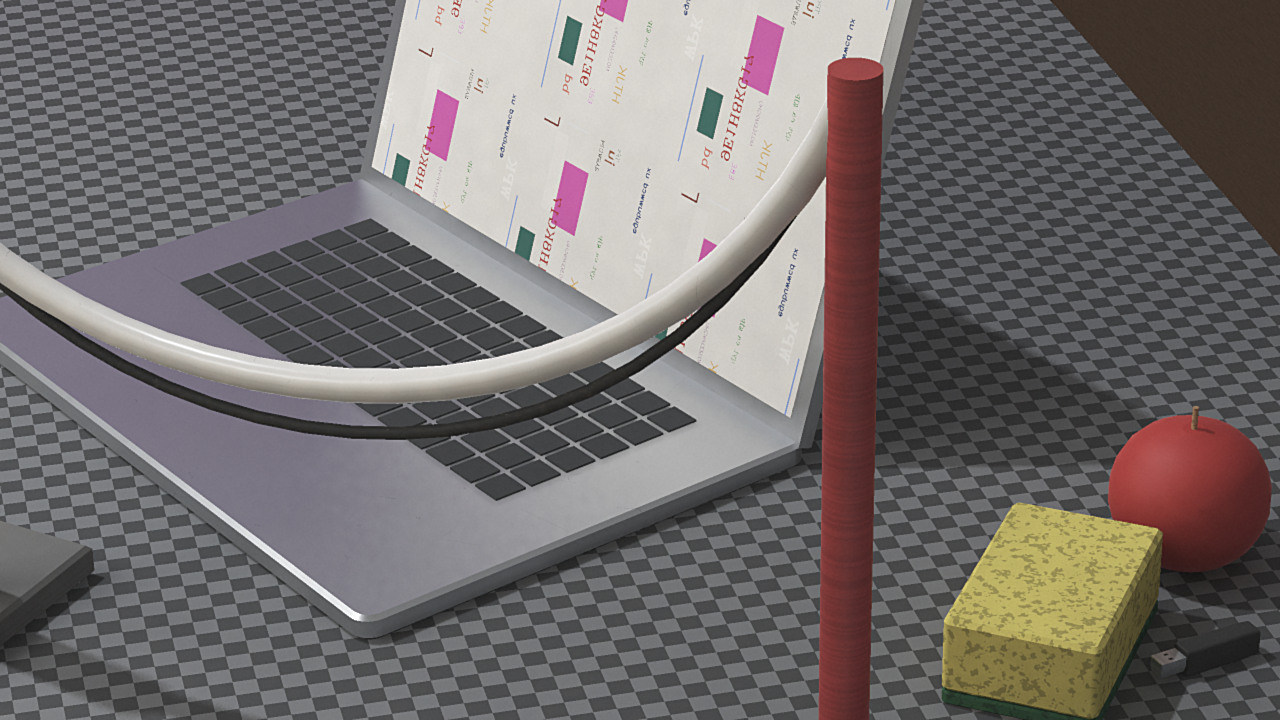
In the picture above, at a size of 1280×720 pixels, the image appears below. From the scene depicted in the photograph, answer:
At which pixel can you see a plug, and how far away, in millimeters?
(1208, 650), 1437 millimeters

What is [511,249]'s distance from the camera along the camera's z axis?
1.737 m

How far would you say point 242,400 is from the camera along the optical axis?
1.627m

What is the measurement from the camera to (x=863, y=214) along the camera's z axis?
117.3 cm

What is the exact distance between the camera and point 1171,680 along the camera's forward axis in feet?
4.718

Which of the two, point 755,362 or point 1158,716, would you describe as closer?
point 1158,716

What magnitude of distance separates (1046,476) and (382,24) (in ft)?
2.004

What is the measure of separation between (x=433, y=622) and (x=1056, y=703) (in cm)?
26.4

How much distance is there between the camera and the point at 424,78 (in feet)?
5.858

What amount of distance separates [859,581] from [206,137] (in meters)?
0.757

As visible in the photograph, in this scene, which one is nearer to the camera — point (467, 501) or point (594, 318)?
point (467, 501)

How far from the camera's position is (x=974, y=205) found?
182.1 cm

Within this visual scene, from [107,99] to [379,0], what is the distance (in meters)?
0.194

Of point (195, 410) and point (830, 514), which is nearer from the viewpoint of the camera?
point (830, 514)

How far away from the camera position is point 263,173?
6.118 ft

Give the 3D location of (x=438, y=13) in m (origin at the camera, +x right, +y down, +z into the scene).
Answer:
(-0.100, -0.173, 1.775)

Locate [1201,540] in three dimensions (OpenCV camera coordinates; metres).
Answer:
(0.233, 0.075, 1.477)

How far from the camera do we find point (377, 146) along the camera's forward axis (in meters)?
1.818
